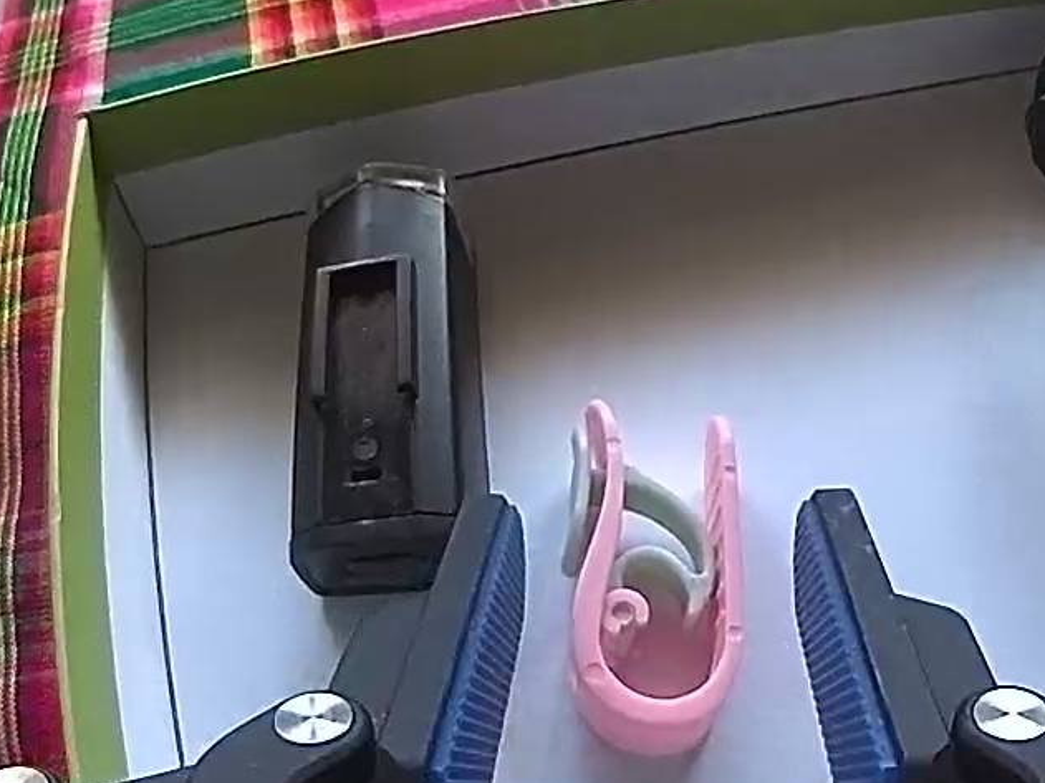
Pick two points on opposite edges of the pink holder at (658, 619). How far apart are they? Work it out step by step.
True span ~ 2.1 cm
Edges: (575, 578), (742, 578)
Apparent span = 742 - 575 = 167 px
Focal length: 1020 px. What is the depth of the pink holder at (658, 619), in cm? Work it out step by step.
Depth = focal length * true span / apparent span = 1020 * 2.1 / 167 = 12.8 cm
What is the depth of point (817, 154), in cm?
19.7
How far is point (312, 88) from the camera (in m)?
0.162
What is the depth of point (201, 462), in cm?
14.7
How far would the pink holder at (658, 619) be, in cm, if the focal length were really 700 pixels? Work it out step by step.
Depth = focal length * true span / apparent span = 700 * 2.1 / 167 = 8.8 cm
